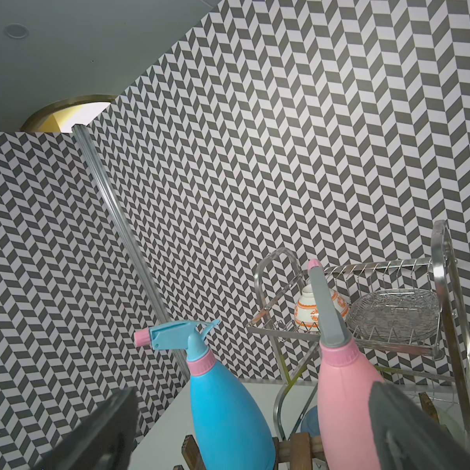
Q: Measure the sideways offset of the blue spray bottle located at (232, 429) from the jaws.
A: 3 mm left
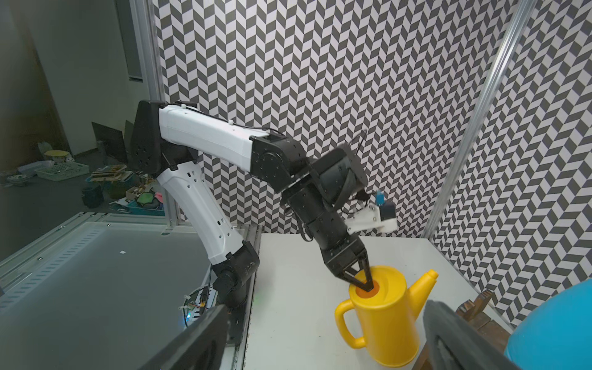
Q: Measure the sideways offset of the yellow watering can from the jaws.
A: 110 mm right
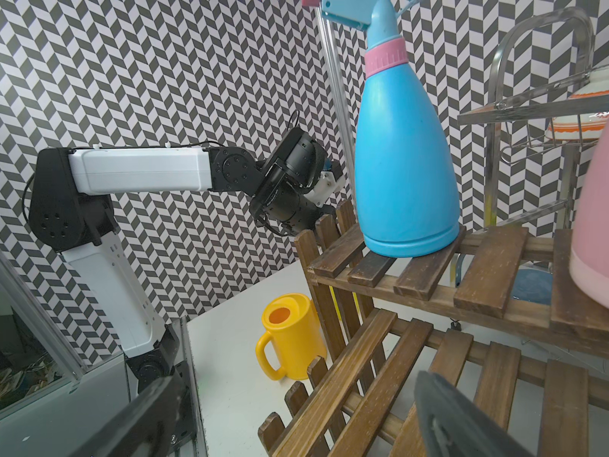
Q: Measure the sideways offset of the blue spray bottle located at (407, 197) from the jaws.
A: 93 mm right
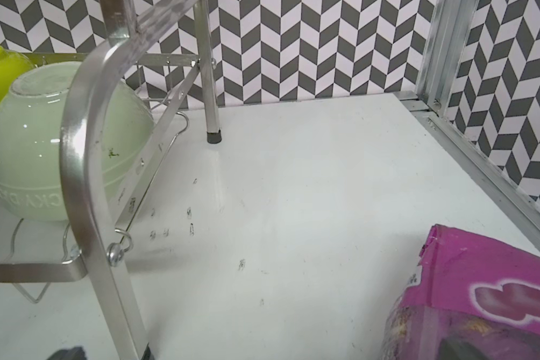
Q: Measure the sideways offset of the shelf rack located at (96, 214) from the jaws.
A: 59 mm left
